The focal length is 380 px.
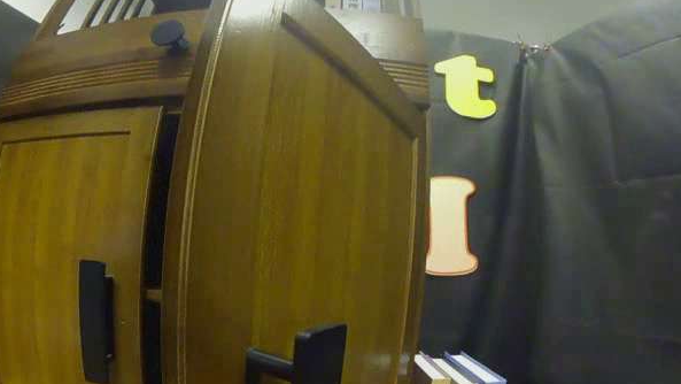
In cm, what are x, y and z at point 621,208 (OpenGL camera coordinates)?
(68.7, -0.1, -71.0)

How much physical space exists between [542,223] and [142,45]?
1070 millimetres

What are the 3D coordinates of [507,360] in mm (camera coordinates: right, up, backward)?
(509, -530, -899)

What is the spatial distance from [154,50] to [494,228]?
1.094m

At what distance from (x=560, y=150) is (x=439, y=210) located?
46.0cm

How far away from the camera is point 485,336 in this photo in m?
1.031

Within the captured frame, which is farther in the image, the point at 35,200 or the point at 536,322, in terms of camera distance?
the point at 536,322

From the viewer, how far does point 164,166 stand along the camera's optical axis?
0.361m

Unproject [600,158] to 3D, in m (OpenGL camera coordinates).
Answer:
(0.696, 0.144, -0.815)

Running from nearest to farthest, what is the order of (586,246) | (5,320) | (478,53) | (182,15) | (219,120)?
1. (219,120)
2. (5,320)
3. (182,15)
4. (586,246)
5. (478,53)

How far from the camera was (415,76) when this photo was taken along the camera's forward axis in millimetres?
402

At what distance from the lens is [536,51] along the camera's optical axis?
1.204m

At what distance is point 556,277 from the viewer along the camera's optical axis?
2.799 feet

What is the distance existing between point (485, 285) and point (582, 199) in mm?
450

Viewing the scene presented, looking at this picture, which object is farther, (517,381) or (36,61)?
(517,381)

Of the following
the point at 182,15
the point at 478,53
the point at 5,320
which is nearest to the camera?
the point at 5,320

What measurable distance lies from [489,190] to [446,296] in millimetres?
423

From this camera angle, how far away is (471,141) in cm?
122.5

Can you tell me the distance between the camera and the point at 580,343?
0.689 meters

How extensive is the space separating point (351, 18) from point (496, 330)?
1.031 meters

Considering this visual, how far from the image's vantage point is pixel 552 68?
1089mm

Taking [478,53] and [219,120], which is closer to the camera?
[219,120]

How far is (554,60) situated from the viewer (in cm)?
108.5
